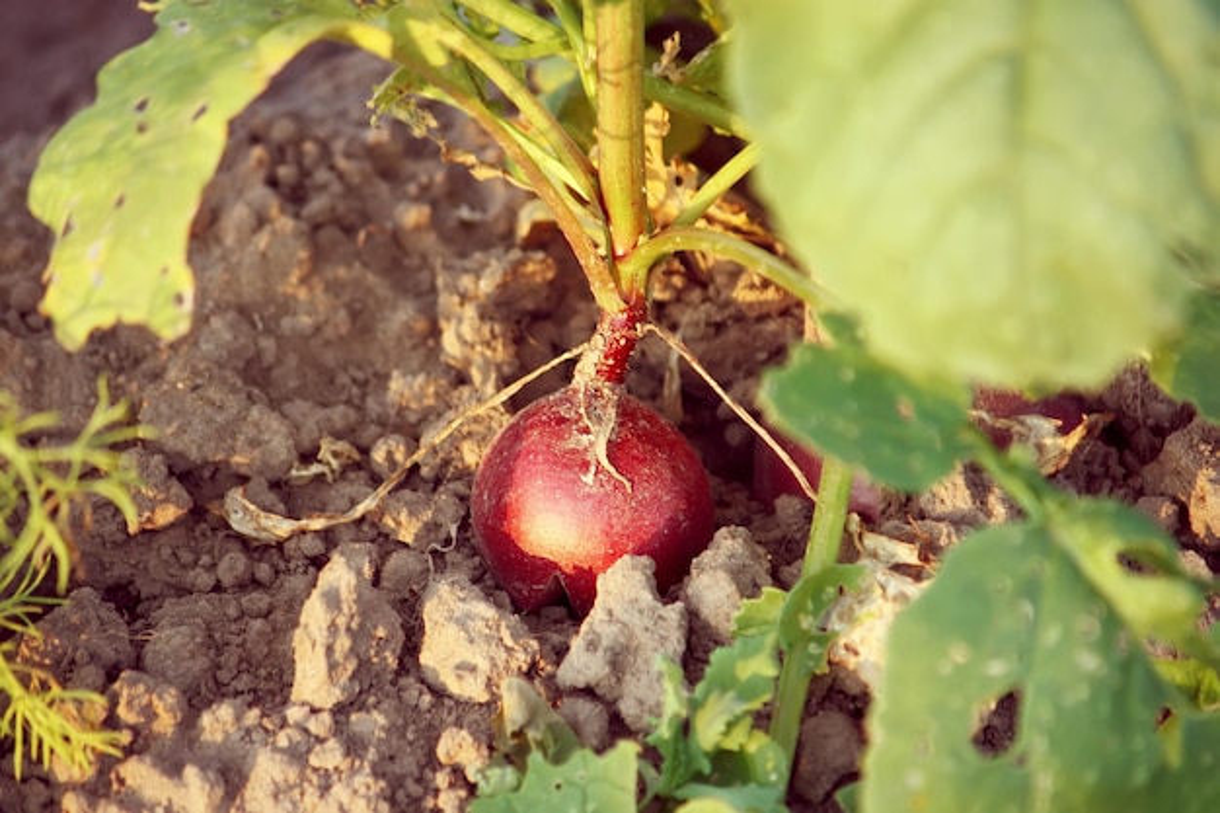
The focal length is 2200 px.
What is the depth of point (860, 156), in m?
0.284
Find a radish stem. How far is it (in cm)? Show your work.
Position in the image: (811, 566)
Opposite edges: (788, 765), (838, 461)
Span in pixels = sqrt((838 - 788)**2 + (765 - 461)**2) = 308 px
Real span ~ 4.8 cm
Distance = focal length * real span / span in pixels = 2200 * 4.8 / 308 = 34.3 cm
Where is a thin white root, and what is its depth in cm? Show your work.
Position in the image: (295, 527)
Opposite edges: (244, 535), (587, 344)
Span in pixels = sqrt((587 - 244)**2 + (535 - 344)**2) = 393 px
Real span ~ 6.9 cm
Distance = focal length * real span / span in pixels = 2200 * 6.9 / 393 = 38.6 cm
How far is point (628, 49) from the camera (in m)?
0.352
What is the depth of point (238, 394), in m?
0.412
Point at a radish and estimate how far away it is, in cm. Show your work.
Position in the image: (589, 484)
Opposite edges: (523, 609), (640, 312)
Span in pixels = sqrt((640 - 523)**2 + (609 - 312)**2) = 319 px
Real span ~ 5.5 cm
Distance = focal length * real span / span in pixels = 2200 * 5.5 / 319 = 37.9 cm
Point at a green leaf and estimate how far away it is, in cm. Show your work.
Position in the image: (868, 414)
Opposite edges: (764, 375), (967, 451)
Span in pixels = sqrt((967 - 764)**2 + (451 - 375)**2) = 217 px
Real span ~ 3.0 cm
Distance = focal length * real span / span in pixels = 2200 * 3.0 / 217 = 30.4 cm
